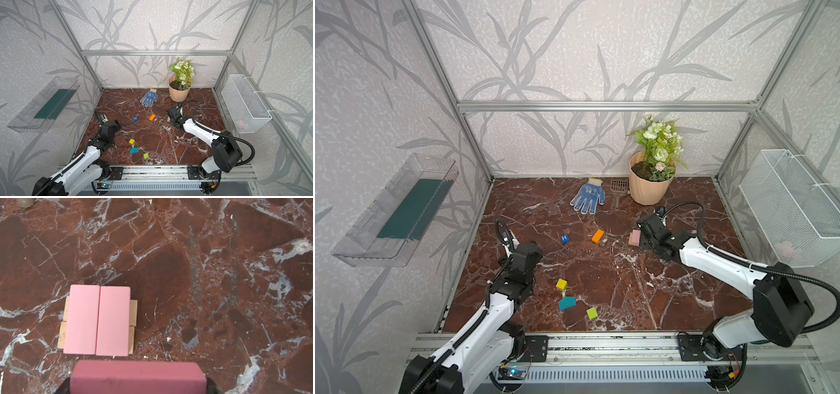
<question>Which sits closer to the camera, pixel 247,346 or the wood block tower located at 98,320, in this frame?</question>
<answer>The wood block tower located at 98,320.</answer>
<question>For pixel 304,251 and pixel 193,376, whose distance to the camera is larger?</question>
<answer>Pixel 304,251.</answer>
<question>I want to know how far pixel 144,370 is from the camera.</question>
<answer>0.096 metres.</answer>
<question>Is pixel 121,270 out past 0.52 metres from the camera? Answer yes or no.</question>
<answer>No.</answer>
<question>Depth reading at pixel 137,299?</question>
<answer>0.215 metres.</answer>
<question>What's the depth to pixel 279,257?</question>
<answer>0.239 metres.</answer>
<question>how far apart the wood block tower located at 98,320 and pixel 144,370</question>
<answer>0.098 metres.</answer>
